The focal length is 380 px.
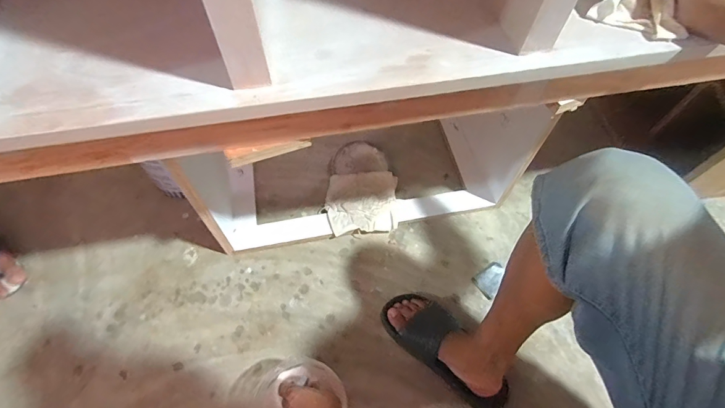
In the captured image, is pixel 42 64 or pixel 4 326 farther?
pixel 4 326

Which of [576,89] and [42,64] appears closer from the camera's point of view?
[42,64]

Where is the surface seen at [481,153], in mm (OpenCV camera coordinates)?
(292, -123, 938)

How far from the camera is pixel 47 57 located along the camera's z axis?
0.400 m

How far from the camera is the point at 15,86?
378mm

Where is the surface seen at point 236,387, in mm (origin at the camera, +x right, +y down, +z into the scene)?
(-226, 330, 689)

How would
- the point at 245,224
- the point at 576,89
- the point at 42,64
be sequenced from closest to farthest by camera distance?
the point at 42,64 < the point at 576,89 < the point at 245,224

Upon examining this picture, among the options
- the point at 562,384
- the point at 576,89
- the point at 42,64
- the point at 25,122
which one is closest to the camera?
the point at 25,122

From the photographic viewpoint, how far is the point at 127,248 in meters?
0.818

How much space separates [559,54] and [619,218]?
18.4cm

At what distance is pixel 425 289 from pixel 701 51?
557 millimetres

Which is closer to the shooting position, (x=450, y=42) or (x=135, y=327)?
(x=450, y=42)

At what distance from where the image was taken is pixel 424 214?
2.811ft

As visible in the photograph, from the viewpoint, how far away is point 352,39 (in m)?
0.419

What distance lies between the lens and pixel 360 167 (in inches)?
36.49

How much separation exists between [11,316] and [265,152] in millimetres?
683

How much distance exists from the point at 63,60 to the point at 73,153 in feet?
0.311

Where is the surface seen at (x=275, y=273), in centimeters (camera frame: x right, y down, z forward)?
(-18.0, 14.4, 79.3)

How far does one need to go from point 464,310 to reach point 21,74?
2.455ft

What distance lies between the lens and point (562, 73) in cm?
41.2

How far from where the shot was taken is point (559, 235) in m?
0.406

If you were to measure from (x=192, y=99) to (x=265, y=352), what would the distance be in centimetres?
51.3

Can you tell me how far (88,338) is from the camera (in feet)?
2.382
